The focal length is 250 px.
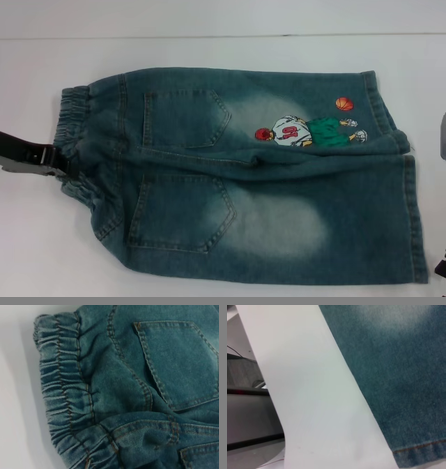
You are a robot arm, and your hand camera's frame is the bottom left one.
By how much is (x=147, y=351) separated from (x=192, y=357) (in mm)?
76

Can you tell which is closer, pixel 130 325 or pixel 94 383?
pixel 94 383

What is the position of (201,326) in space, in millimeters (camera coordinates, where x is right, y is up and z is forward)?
(132, 87, 356)

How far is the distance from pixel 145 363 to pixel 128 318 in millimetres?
57

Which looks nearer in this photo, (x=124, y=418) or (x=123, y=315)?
(x=124, y=418)

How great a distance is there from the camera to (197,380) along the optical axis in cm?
31.6

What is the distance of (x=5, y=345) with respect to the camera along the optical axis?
0.718 ft

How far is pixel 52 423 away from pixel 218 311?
31.5 cm

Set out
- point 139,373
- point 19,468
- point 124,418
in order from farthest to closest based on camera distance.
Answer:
point 139,373
point 124,418
point 19,468

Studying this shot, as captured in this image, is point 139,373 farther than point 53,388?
Yes

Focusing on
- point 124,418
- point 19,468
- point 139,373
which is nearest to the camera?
point 19,468

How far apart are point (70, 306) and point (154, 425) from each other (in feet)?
0.500

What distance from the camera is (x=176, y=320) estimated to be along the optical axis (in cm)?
33.0

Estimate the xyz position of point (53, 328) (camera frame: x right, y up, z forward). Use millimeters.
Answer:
(-49, 52, 218)

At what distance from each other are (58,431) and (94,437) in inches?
1.25

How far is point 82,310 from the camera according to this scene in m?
0.239

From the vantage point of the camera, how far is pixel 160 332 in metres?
0.309

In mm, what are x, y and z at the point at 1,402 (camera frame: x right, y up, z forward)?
(-88, -13, 203)

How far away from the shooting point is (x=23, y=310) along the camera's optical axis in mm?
237

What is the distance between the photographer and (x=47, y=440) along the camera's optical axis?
21.0 centimetres

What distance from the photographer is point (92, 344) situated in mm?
245

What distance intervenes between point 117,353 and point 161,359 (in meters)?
0.067

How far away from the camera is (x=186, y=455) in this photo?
27.1 cm
